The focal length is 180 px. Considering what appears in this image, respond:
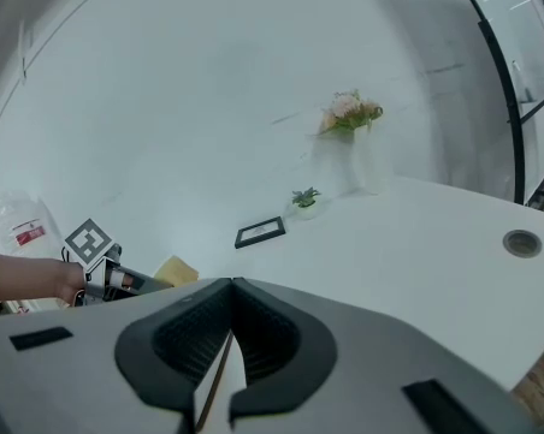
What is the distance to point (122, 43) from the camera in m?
0.36

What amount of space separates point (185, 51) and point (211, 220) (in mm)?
624

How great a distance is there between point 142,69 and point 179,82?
0.597ft

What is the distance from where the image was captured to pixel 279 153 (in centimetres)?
56.7

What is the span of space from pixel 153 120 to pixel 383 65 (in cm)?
86.5

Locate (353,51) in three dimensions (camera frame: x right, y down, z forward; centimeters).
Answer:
(31.5, -55.3, 46.7)

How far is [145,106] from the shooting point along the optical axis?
1.542ft

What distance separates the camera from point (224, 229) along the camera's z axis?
642 millimetres

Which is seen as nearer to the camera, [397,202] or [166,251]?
[397,202]

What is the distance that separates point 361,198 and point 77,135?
1165mm

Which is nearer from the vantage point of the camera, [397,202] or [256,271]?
[256,271]

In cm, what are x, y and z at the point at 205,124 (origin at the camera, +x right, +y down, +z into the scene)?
(-21.3, -30.2, 51.5)

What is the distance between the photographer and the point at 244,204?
2.023 feet

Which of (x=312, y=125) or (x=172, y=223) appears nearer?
(x=312, y=125)

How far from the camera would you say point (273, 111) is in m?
0.52

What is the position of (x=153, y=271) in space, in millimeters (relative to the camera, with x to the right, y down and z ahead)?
(-508, 258, 694)

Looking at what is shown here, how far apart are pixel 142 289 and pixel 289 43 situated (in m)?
0.77

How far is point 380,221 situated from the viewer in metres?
0.41

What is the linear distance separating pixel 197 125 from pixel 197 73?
0.605 ft

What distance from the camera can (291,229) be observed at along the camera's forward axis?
54.0 centimetres

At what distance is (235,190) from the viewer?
1.961 feet
